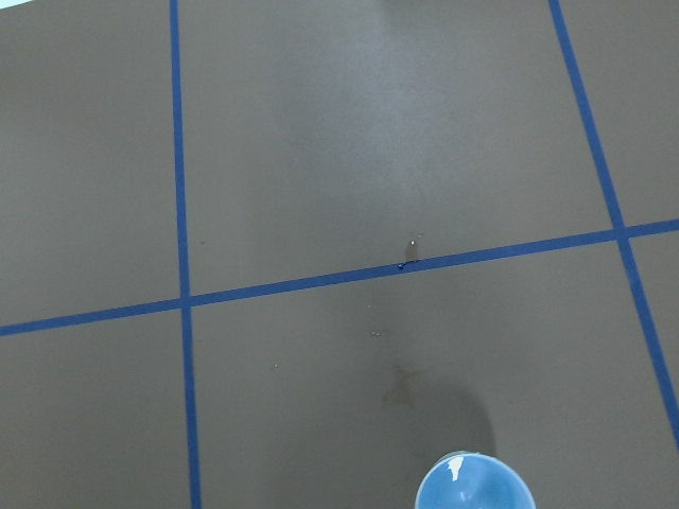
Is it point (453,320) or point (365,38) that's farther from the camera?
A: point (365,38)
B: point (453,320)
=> A: point (365,38)
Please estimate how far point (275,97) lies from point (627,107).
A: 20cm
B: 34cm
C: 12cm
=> B: 34cm
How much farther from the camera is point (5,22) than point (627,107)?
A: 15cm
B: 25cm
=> A: 15cm
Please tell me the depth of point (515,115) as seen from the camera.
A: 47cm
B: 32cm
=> A: 47cm
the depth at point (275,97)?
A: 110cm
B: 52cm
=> B: 52cm
